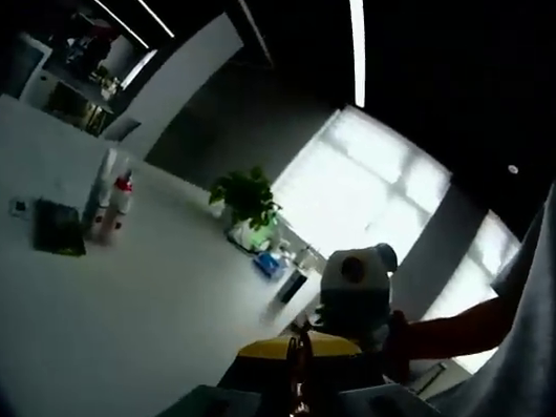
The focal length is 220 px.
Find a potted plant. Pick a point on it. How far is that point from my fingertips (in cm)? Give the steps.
Where the fingertips would meet: pixel (298, 317), depth ≈ 12.4 cm
Potted plant: pixel (247, 194), depth ≈ 114.0 cm
Ahead = object depth − fingertip depth = 114.0 − 12.4 = 101.6 cm
Right of the fingertips ≈ -29.2 cm
Down from the fingertips ≈ -24.5 cm
Distance = √(ahead² + right² + down²) = √(101.6² + (-29.2)² + (-24.5)²) = 108.5 cm
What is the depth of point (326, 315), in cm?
22.8
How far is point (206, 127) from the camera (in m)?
2.887
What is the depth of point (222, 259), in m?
0.766
